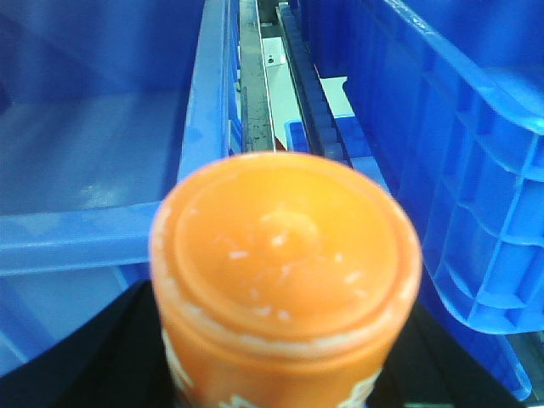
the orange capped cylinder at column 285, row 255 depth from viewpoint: 7.4 cm.
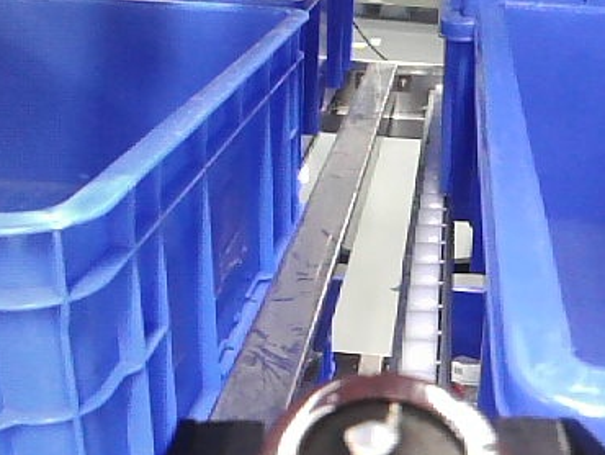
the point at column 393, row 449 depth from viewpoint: 9.3 cm.
